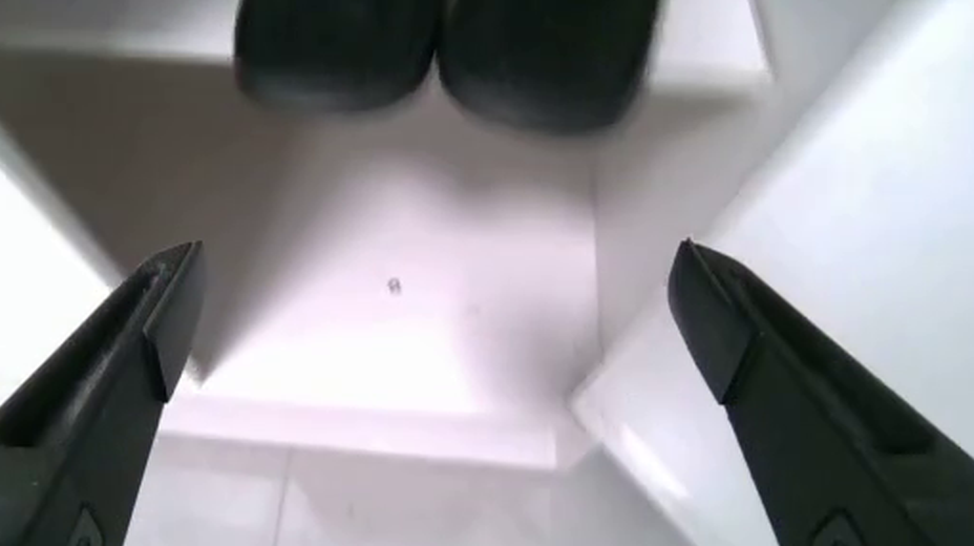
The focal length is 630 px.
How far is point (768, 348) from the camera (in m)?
0.094
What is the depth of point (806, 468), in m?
0.086
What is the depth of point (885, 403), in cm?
8.1
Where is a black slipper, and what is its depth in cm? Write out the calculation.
Pixel: (340, 6)
Edges: (235, 30), (436, 30)
Size in pixels = 436 − 235 = 201 px
Actual size ≈ 6.2 cm
Distance from the camera = focal length × actual size ÷ size in pixels = 630 × 6.2 ÷ 201 = 19.4 cm
